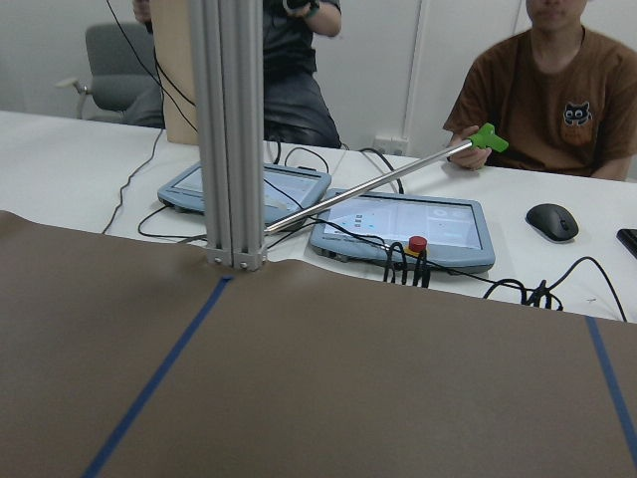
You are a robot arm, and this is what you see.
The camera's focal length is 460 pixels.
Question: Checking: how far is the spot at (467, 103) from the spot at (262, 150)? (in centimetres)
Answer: Roughly 106.8 centimeters.

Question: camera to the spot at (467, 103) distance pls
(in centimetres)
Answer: Its depth is about 137.7 centimeters.

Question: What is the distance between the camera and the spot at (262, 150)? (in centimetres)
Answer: Estimated at 48.7 centimeters.

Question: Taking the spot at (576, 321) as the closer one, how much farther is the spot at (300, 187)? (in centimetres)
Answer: Around 43.5 centimeters deeper.

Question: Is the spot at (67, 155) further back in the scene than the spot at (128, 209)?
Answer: Yes

